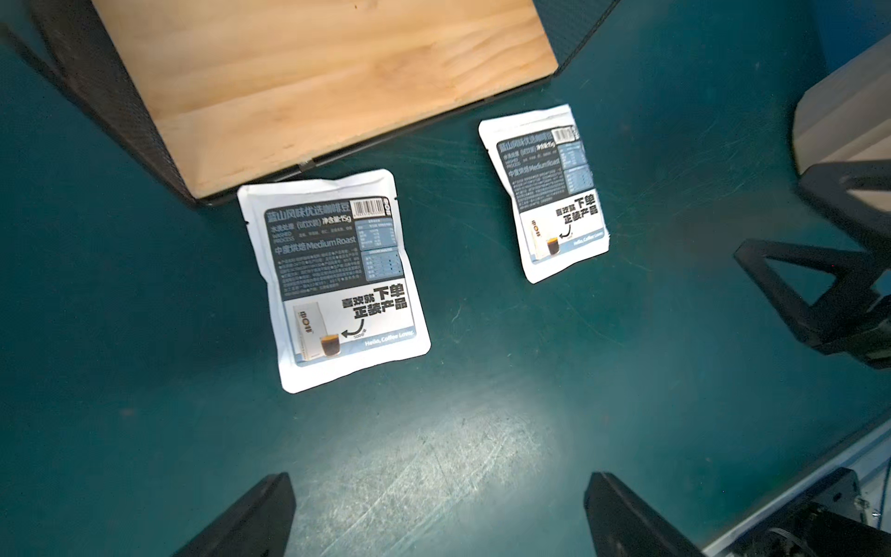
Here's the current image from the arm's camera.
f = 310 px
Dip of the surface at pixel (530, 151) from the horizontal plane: 1°
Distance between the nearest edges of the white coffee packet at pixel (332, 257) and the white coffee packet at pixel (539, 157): 7.7 centimeters
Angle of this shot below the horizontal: 72°
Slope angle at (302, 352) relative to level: 7°
